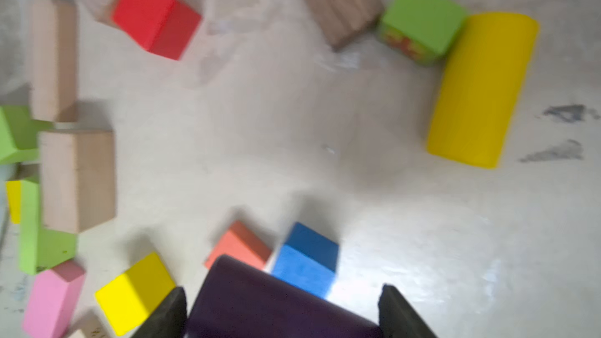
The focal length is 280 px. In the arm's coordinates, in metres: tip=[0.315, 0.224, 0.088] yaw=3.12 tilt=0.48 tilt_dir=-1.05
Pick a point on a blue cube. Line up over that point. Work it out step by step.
Blue cube: pixel (305, 264)
Spot straight below the gripper: (284, 308)
Error right in the image ≈ -0.002 m
Error up in the image ≈ -0.006 m (as if seen from straight overhead; perspective puts the point's pixel above the landing spot)
Image right, in the arm's axes = (cos(yaw), sin(yaw)) = (cos(3.12), sin(3.12)) = (-1.000, 0.022)
Image up, in the arm's axes = (-sin(yaw), cos(yaw)) = (-0.022, -1.000)
Move = error right · image right + error up · image up = -0.002 · (-1.000, 0.022) + (-0.006) · (-0.022, -1.000) = (0.002, 0.006) m
New position = tip + move = (0.315, 0.224) + (0.002, 0.006) = (0.317, 0.230) m
Length of the move = √(0.002² + 0.006²) = 0.006 m
Lined up before moving (within 0.02 m)? 0.006 < 0.02, so yes
